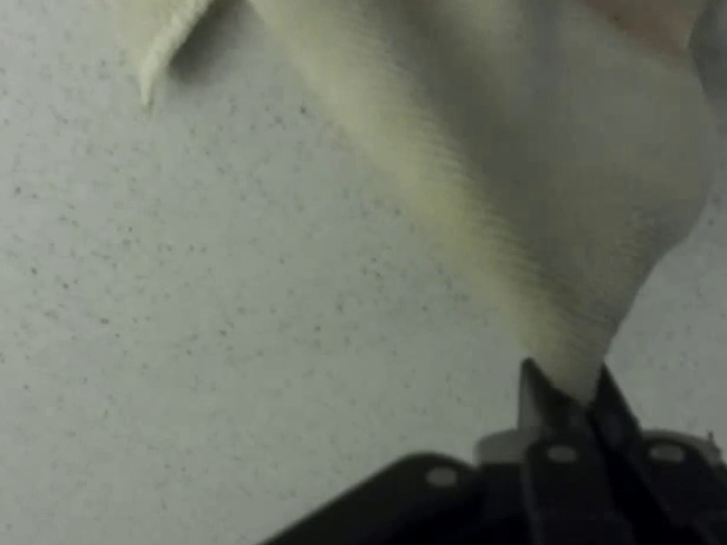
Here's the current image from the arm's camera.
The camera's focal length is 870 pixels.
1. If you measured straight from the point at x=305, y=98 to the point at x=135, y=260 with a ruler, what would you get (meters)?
0.084 meters
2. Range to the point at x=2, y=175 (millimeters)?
279 millimeters
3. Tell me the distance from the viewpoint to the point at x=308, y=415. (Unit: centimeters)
33.6 centimeters
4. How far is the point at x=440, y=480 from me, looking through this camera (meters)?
0.117 meters
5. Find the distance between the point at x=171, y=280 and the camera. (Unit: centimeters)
30.0 centimeters
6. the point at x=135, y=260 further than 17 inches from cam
Nope
